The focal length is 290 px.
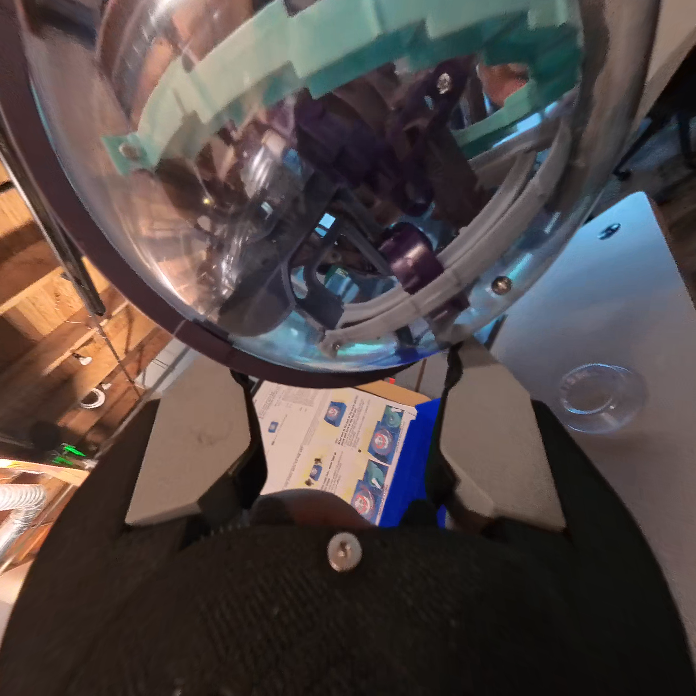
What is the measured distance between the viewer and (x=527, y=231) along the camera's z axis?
0.254 feet

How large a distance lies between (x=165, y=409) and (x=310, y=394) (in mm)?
650

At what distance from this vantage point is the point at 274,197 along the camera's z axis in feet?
0.220

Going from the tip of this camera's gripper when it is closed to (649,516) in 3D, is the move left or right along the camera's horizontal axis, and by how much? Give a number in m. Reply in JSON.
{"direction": "right", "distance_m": 0.315}

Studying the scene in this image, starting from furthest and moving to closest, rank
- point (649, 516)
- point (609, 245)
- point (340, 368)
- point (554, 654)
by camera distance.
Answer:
point (609, 245) > point (649, 516) > point (340, 368) > point (554, 654)

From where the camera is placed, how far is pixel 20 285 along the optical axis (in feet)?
8.034

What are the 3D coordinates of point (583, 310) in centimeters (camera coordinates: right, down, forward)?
(42.0, -6.6, 52.1)

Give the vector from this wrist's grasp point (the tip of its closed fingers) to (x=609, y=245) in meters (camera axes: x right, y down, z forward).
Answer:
(0.496, -0.178, 0.400)

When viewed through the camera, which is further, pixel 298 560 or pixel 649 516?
pixel 649 516

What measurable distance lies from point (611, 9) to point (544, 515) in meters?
0.100

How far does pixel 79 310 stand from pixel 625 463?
4.946 m

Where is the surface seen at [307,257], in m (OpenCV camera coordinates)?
(-0.011, -0.024, 0.078)

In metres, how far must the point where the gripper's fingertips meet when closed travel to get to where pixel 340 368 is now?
0.054

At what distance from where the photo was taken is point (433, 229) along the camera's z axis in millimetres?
79

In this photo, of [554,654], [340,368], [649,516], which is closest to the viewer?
[554,654]

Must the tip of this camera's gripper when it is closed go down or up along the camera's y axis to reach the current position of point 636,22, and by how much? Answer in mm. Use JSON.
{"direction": "up", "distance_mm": 50}

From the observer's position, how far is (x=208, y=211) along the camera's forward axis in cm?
6.8

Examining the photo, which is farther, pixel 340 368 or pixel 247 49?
pixel 340 368

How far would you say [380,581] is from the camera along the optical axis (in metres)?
0.046

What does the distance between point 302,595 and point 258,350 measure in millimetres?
62

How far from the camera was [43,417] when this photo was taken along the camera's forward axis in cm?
398.3

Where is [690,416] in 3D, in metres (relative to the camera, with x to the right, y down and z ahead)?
(0.376, 0.076, 0.321)

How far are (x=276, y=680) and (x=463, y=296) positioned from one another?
85 mm

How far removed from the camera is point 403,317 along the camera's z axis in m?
0.085

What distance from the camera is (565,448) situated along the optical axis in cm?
7.2

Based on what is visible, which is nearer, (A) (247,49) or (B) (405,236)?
(A) (247,49)
